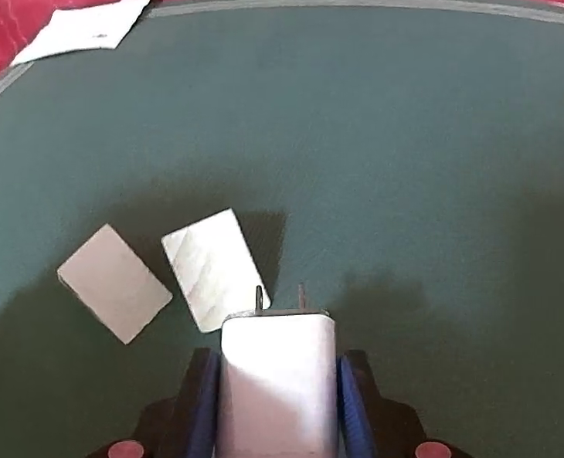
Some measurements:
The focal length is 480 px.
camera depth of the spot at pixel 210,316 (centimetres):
18.0
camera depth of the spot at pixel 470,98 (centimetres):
26.0
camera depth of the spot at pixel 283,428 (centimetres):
10.3
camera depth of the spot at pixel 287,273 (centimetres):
19.5
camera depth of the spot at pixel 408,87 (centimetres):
27.6
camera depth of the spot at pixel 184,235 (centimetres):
17.8
